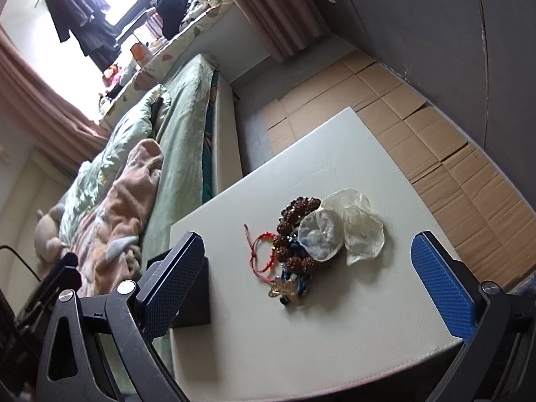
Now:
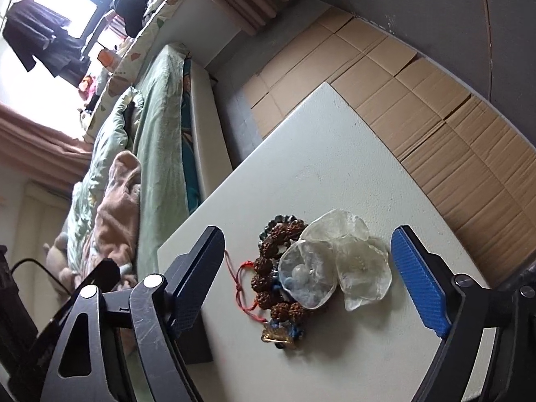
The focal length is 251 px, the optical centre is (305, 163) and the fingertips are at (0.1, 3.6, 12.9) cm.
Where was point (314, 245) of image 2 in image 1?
[329, 212]
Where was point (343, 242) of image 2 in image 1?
[351, 212]
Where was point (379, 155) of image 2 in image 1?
[388, 164]
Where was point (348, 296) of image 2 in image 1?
[350, 252]
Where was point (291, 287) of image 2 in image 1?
[306, 244]
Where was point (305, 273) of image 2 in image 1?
[318, 235]
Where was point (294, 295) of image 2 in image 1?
[308, 249]
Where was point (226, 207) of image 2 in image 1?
[247, 193]
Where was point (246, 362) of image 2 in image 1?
[246, 322]
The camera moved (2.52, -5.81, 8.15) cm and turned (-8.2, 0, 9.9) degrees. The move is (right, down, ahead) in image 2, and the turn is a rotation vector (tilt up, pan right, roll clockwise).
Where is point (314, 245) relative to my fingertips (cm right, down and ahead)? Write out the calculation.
Match in image 1: (329, 212)
Lens distortion: small
Without the rotation = (329, 212) rotated by (8.2, 0, -9.9) degrees = (333, 171)
Shift in y = 171 - 245 = -74 px
Pixels from centre = 171 - 163 = 8 px
Depth = (focal length * move down - pixels from centre * move ahead) / shift = (251 * (-5.81) - 8 * 8.15) / (-74) = (-1458.31 - 65.2) / (-74) = -1523.51 / (-74) = 20.6 cm
Right of the camera: about 0.8 cm
Down from the camera: about 7.1 cm
From the fingertips = (right, down, depth) - fingertips = (0.8, 7.1, 20.6) - (0.1, 3.6, 12.9) = (0.7, 3.5, 7.7) cm
Between the fingers? no
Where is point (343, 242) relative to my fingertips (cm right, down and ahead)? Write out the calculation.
Match in image 1: (351, 212)
Lens distortion: small
Without the rotation = (351, 212) rotated by (8.2, 0, -9.9) degrees = (355, 167)
Shift in y = 167 - 242 = -75 px
Pixels from centre = 167 - 163 = 4 px
Depth = (focal length * move down - pixels from centre * move ahead) / shift = (251 * (-5.81) - 4 * 8.15) / (-75) = (-1458.31 - 32.6) / (-75) = -1490.91 / (-75) = 19.9 cm
Right of the camera: about 3.1 cm
Down from the camera: about 6.5 cm
From the fingertips = (right, down, depth) - fingertips = (3.1, 6.5, 19.9) - (0.1, 3.6, 12.9) = (3.0, 2.9, 7.0) cm
Between the fingers? no
